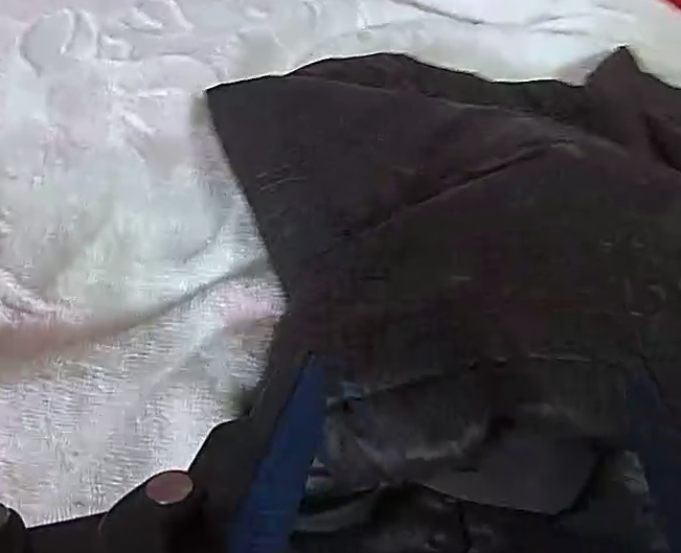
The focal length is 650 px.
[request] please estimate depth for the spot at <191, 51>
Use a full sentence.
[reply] Looking through the camera, the spot at <191, 51> is about 319 millimetres away.
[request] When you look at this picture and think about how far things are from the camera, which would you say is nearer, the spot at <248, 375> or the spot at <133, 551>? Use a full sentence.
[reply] Checking the spot at <248, 375> against the spot at <133, 551>, the one with less depth is the spot at <133, 551>.
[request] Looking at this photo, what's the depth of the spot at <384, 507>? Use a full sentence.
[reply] Seen from the camera, the spot at <384, 507> lies at a depth of 192 millimetres.
